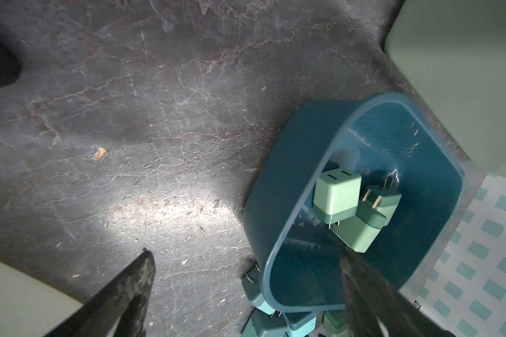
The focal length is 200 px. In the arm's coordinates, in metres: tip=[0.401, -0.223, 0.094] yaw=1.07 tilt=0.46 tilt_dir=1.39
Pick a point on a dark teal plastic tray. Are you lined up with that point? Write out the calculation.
Dark teal plastic tray: at (375, 134)
Where the gripper would land: (204, 194)
Gap right in the picture ≈ 0.176 m
Gap up in the picture ≈ 0.034 m
Picture right, in the arm's axes = (cos(yaw), sin(yaw)) = (cos(1.07), sin(1.07)) = (0.480, 0.877)
Picture up, in the arm's axes = (-sin(yaw), cos(yaw)) = (-0.877, 0.480)
Move = gap right * picture right + gap up * picture up = 0.176 * (0.480, 0.877) + 0.034 * (-0.877, 0.480) = (0.055, 0.171) m
New position = tip + move = (0.401, -0.223) + (0.055, 0.171) = (0.456, -0.052) m
Length of the move = sqrt(0.055^2 + 0.171^2) = 0.180 m
Lined up (within 0.02 m)? 0.180 >= 0.02, so no
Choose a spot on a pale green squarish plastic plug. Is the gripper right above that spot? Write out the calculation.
Pale green squarish plastic plug: at (338, 184)
Where the gripper would land: (204, 194)
Gap right in the picture ≈ 0.121 m
Gap up in the picture ≈ -0.004 m
Picture right, in the arm's axes = (cos(yaw), sin(yaw)) = (cos(1.07), sin(1.07)) = (0.480, 0.877)
Picture up, in the arm's axes = (-sin(yaw), cos(yaw)) = (-0.877, 0.480)
Move = gap right * picture right + gap up * picture up = 0.121 * (0.480, 0.877) + (-0.004) * (-0.877, 0.480) = (0.062, 0.104) m
New position = tip + move = (0.401, -0.223) + (0.062, 0.104) = (0.463, -0.119) m
Length of the move = sqrt(0.062^2 + 0.104^2) = 0.121 m
Lined up (within 0.02 m)? 0.121 >= 0.02, so no
